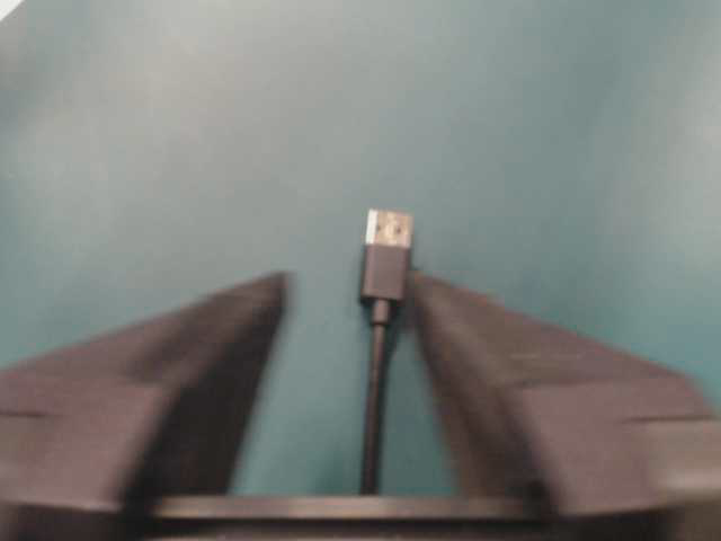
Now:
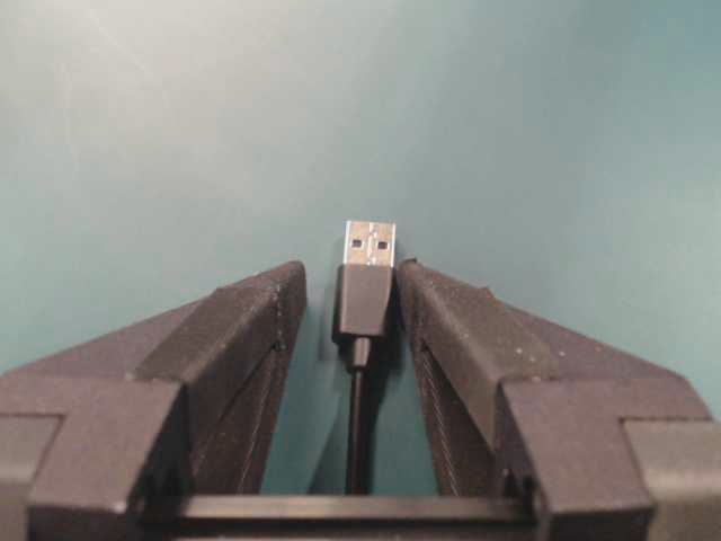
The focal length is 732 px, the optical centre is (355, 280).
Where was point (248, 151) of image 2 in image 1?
[316, 188]
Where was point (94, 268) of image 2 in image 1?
[194, 266]
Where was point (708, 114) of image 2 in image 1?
[661, 190]
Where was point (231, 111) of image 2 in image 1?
[304, 157]
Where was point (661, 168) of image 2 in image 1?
[625, 226]
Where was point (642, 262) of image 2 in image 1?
[608, 292]
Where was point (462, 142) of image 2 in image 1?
[478, 195]
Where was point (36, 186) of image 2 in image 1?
[150, 201]
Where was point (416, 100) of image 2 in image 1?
[445, 162]
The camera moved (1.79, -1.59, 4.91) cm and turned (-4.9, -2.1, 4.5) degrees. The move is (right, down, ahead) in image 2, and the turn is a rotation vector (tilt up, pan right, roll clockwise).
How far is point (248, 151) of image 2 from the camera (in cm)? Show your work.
Match in image 1: (316, 188)
Lens distortion: small
Without the rotation = (316, 188) rotated by (4.9, 2.1, -4.5) degrees = (333, 126)
Shift in x = 333 − 248 = 85 px
Pixels from centre = 333 − 355 = -22 px
Depth = (focal length × move right − pixels from centre × move ahead) ÷ shift = (732 × 1.79 − (-22) × 4.91) ÷ 85 = (1310.28 − (-108.02)) ÷ 85 = 1418.3 ÷ 85 = 16.7 cm
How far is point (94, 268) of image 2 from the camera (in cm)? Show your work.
Match in image 1: (194, 266)
Lens distortion: small
Without the rotation = (194, 266) rotated by (4.9, 2.1, -4.5) degrees = (218, 215)
Shift in x = 218 − 94 = 124 px
Pixels from centre = 218 − 355 = -137 px
Depth = (focal length × move right − pixels from centre × move ahead) ÷ shift = (732 × 1.79 − (-137) × 4.91) ÷ 124 = (1310.28 − (-672.67)) ÷ 124 = 1982.95 ÷ 124 = 16.0 cm
